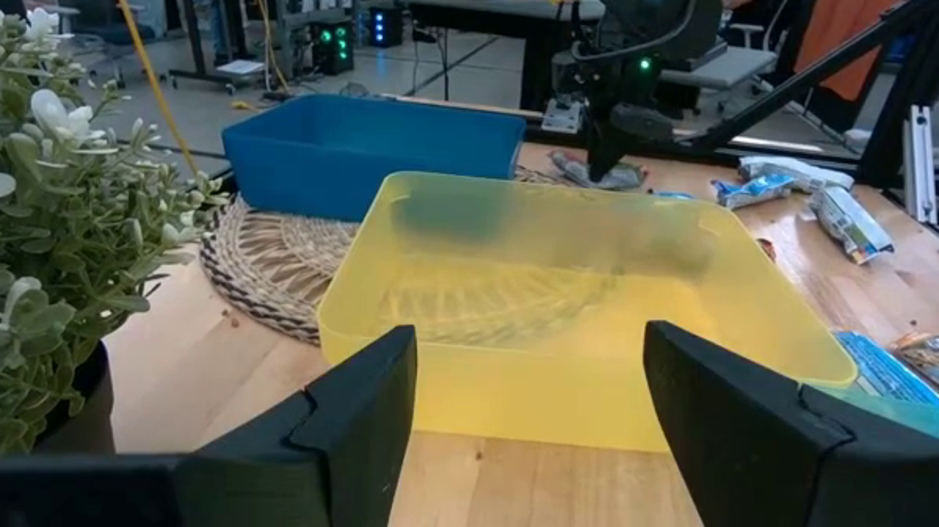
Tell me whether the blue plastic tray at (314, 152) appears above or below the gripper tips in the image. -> In the image, the blue plastic tray at (314, 152) is above the gripper tips.
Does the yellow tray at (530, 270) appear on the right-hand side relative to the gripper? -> yep
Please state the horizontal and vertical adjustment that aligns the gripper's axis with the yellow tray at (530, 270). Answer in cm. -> The sideways and vertical offset from the gripper's axis to the yellow tray at (530, 270) is 2.9cm to the right and 10.2cm down.
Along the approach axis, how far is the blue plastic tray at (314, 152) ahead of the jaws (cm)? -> 32.9cm along the approach axis.
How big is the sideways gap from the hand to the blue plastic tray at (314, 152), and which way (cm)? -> For the blue plastic tray at (314, 152): 15.1cm to the left.
